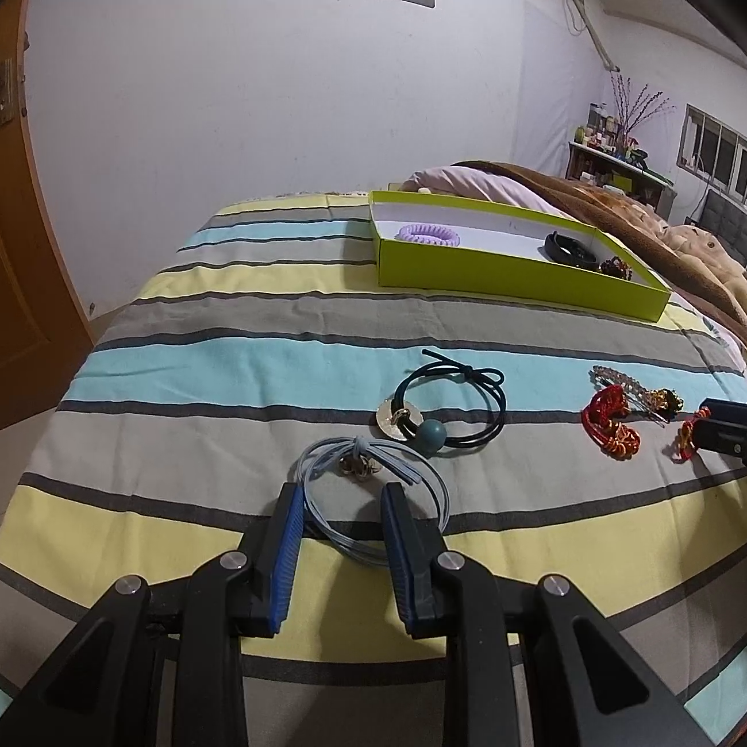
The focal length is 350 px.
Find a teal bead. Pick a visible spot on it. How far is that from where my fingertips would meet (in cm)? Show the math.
Where the fingertips would meet: pixel (345, 493), depth ≈ 13.1 cm
Teal bead: pixel (430, 434), depth ≈ 13.9 cm
Forward = object depth - fingertip depth = 13.9 - 13.1 = 0.8 cm
Right of the fingertips ≈ 3.4 cm
Down from the fingertips ≈ -2.1 cm
Distance = √(forward² + right² + down²) = √(0.8² + 3.4² + (-2.1)²) = 4.1 cm
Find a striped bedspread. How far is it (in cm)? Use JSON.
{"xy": [268, 343], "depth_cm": 18.8}
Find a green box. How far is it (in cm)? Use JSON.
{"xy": [497, 258], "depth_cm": 20.9}
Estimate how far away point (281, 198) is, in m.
0.40
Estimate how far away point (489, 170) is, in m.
0.60
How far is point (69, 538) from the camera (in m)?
0.11
